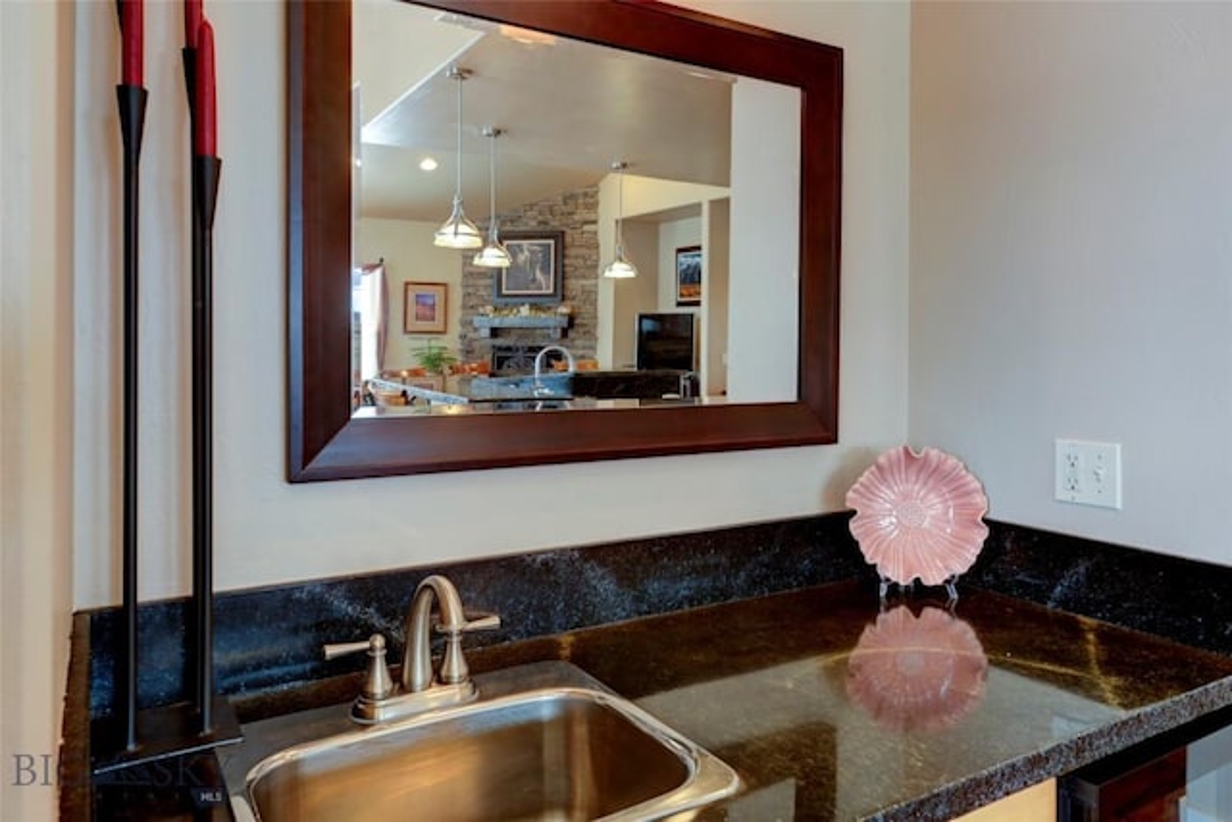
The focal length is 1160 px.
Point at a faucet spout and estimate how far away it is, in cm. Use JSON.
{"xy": [424, 636], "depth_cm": 136.8}
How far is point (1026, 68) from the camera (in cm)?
172.4
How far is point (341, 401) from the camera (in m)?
1.413
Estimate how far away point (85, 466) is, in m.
1.279
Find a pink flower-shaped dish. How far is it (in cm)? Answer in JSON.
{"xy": [919, 516], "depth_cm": 179.9}
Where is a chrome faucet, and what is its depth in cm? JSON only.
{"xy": [418, 657], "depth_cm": 136.7}
